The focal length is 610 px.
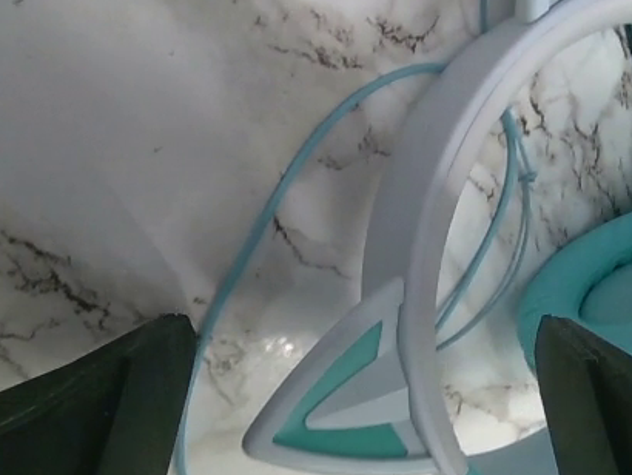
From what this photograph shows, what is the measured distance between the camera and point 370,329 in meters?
0.141

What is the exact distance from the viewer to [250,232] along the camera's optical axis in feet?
0.526

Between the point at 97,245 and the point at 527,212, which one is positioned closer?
the point at 97,245

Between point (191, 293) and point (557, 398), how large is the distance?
3.64 inches

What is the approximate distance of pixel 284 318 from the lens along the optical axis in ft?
0.566

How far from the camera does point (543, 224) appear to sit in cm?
20.4

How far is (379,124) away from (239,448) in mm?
102

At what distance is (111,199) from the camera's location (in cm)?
14.4

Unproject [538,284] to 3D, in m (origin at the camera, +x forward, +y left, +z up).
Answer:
(0.198, -0.076, -0.016)

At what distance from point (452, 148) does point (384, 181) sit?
0.088ft

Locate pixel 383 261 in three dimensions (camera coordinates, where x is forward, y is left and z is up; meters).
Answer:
(0.151, -0.017, -0.006)

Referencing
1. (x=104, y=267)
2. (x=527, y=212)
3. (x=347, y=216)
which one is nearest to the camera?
(x=104, y=267)

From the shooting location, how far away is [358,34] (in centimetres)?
15.5

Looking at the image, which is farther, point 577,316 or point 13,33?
point 577,316

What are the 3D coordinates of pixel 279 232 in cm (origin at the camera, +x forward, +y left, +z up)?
(16.4, 0.9, 0.1)

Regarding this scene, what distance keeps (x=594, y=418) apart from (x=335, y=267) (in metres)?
0.088

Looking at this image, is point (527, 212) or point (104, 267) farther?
point (527, 212)

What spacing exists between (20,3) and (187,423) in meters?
0.109

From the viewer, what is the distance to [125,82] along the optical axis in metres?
0.137

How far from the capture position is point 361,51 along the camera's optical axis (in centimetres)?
15.7

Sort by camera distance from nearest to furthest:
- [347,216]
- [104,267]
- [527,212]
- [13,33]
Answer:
[13,33] → [104,267] → [347,216] → [527,212]

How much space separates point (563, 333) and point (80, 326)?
11.1cm

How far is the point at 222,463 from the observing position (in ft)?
0.589
